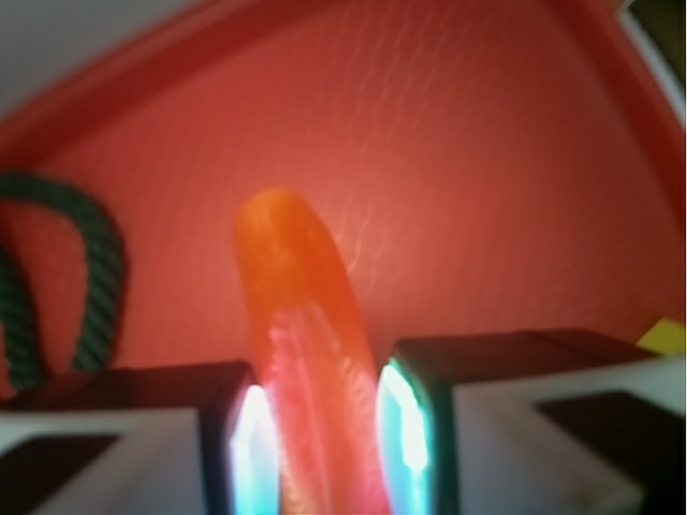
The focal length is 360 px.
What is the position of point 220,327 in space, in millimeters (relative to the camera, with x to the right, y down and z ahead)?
(-43, 27, 144)

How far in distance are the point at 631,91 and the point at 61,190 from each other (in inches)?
9.87

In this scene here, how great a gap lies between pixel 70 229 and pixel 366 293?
131 millimetres

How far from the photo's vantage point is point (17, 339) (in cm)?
14.1

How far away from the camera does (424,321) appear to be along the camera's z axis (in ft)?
0.466

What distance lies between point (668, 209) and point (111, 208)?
24.4 centimetres

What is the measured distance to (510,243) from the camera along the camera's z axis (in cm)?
14.4

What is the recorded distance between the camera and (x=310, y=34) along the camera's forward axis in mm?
152

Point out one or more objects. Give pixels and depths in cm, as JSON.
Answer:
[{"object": "tray floor", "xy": [484, 192], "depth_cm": 14.6}]

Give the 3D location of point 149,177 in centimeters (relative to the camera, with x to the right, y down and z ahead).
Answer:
(-7.6, -3.7, 15.0)

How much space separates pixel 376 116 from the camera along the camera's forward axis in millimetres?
149

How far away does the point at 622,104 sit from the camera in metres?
0.142

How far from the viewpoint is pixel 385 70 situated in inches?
5.93

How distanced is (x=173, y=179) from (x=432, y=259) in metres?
0.114

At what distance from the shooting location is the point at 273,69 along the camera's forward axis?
5.98 inches
